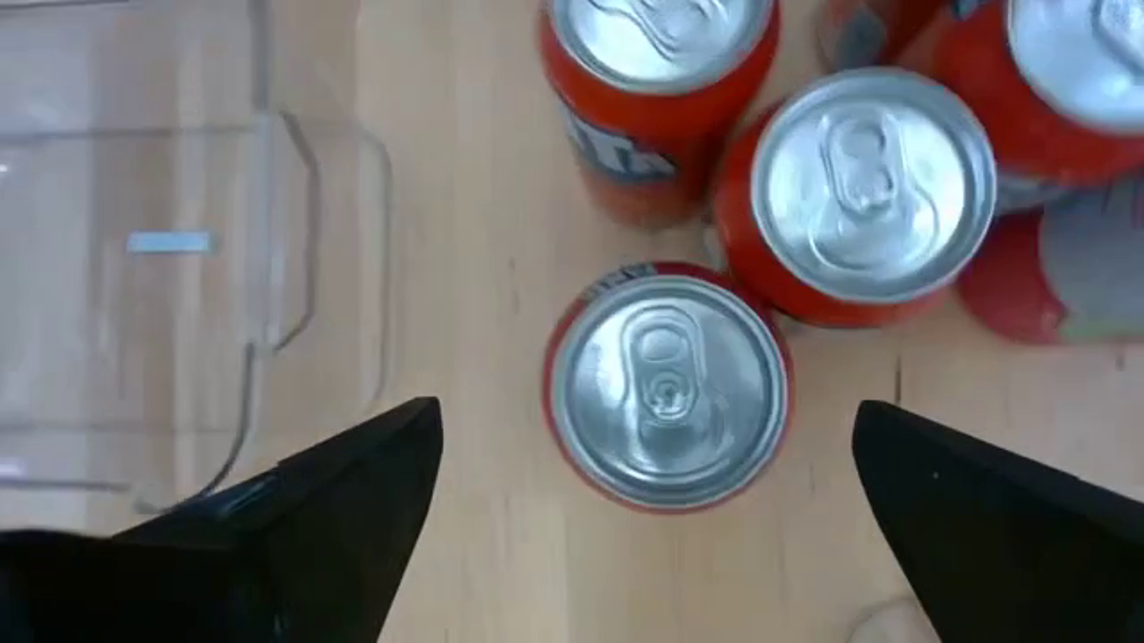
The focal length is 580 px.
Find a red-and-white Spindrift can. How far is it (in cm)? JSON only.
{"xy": [665, 356], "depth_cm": 13.5}
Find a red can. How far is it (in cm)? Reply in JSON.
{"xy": [656, 65], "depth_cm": 14.1}
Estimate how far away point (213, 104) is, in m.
0.28
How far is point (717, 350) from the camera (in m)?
0.13
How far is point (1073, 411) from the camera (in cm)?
23.9
